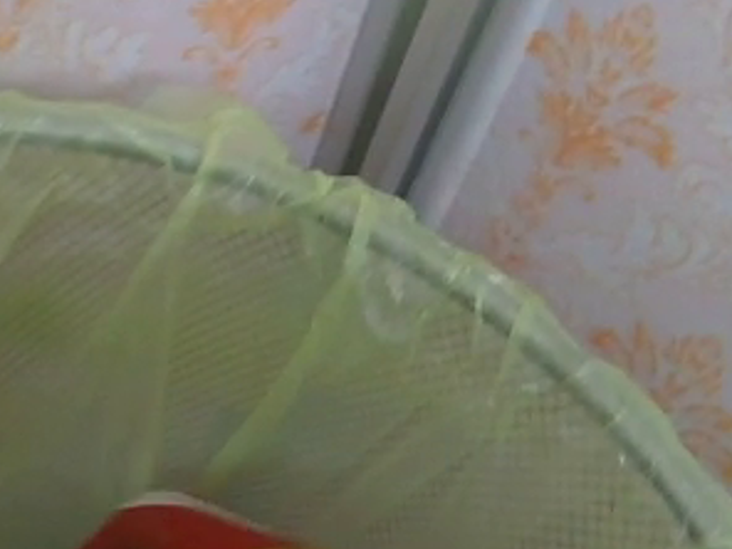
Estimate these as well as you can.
depth reading for pixel <40, 540>: 0.29 m
pixel <589, 337> range from camera: 0.31 m
depth at pixel <495, 513>: 0.22 m
